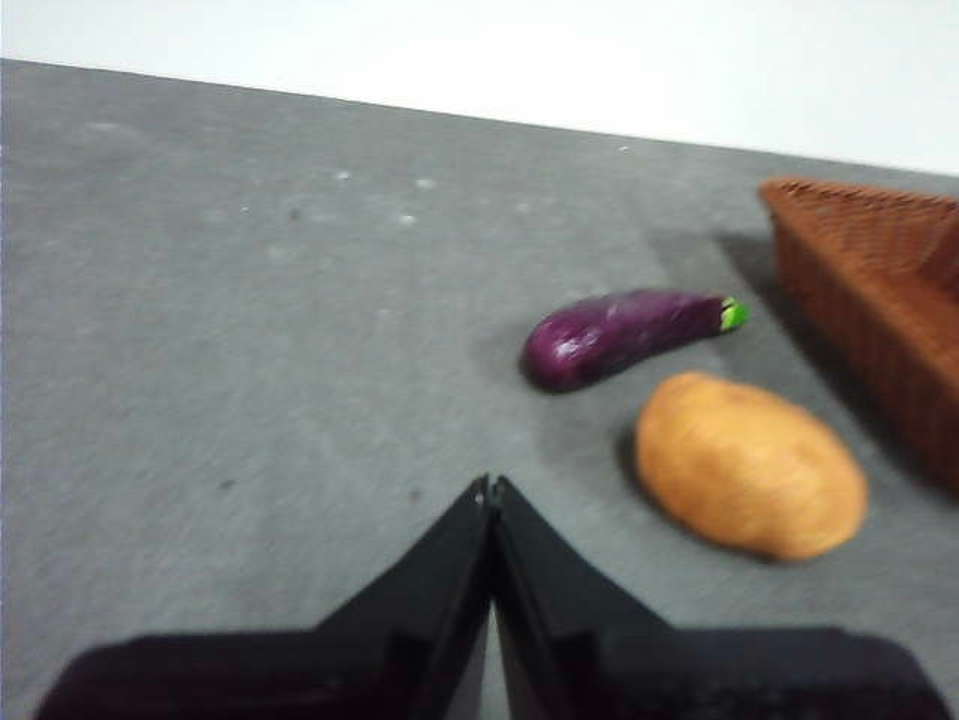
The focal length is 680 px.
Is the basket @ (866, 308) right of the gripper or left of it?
Right for the basket @ (866, 308).
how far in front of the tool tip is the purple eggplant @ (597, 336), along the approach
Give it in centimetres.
Approx. 20.4 cm.
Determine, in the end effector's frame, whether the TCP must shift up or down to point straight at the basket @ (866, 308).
To aim directly at the basket @ (866, 308), the end effector must shift, in its own frame, down.
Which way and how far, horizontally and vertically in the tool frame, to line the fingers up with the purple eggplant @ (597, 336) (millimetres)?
Move 52 mm to the right and 34 mm down.
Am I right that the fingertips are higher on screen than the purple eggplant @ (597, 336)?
No.
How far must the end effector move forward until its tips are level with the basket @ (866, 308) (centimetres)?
The basket @ (866, 308): 23.4 cm.
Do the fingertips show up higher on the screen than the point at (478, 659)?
Yes.
